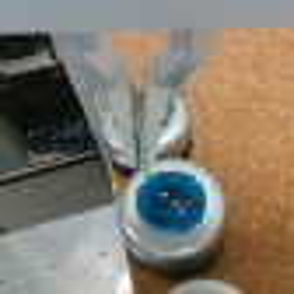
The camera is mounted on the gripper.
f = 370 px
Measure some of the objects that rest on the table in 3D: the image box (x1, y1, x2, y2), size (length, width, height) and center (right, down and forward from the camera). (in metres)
silver round container: [119, 158, 228, 273]; [0.063, 0.062, 0.042]; [0.018, 0.047, 0.233] m

